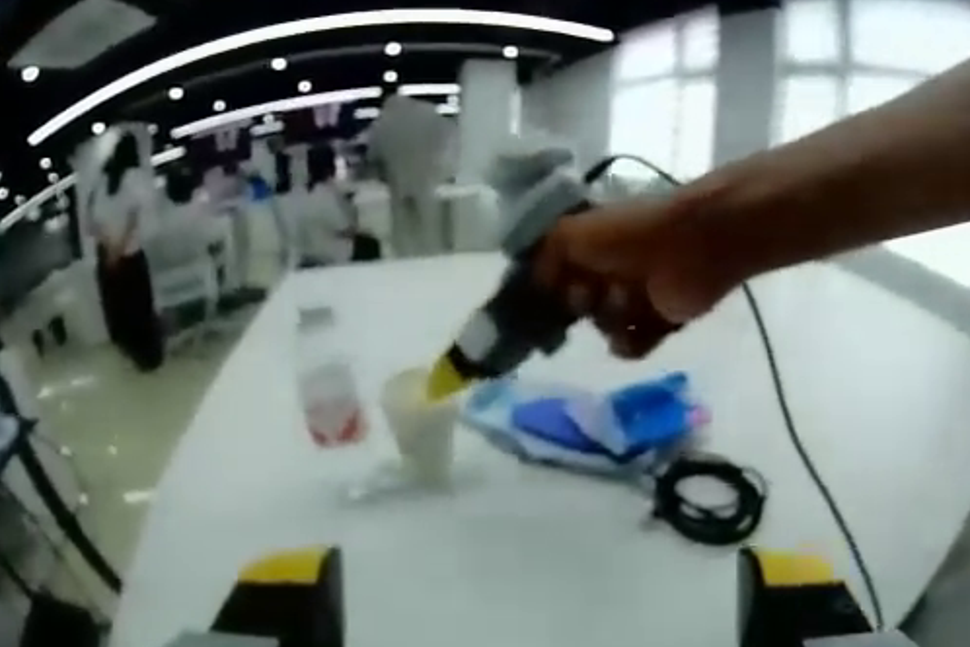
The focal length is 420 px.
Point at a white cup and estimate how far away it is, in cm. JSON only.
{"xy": [421, 421], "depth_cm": 32.7}
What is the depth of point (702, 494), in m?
0.36
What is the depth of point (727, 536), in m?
0.30
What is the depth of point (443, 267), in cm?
97.9
